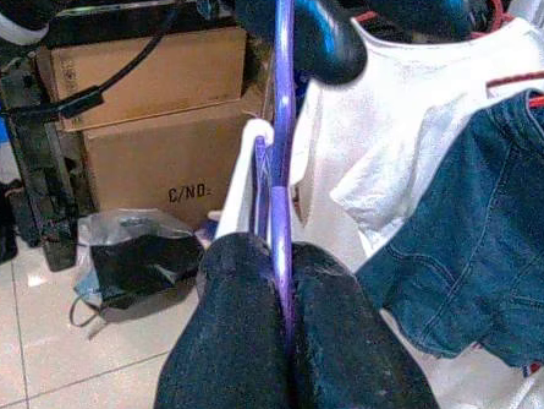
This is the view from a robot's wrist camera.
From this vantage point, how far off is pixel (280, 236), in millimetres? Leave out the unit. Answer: 86
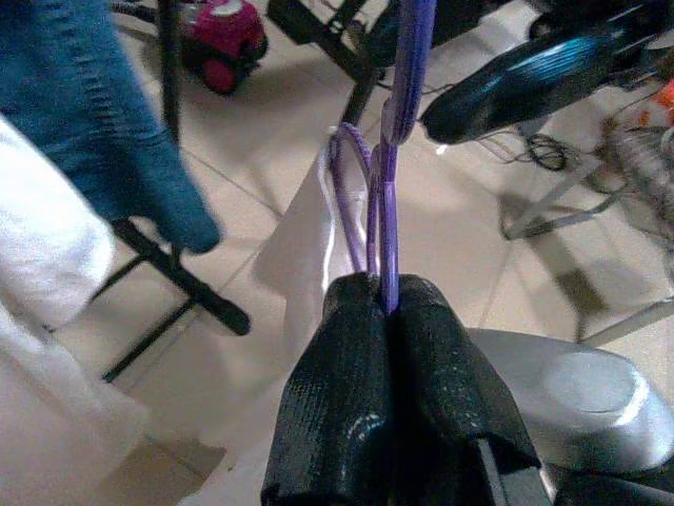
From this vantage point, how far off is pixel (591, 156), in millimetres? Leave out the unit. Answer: 952
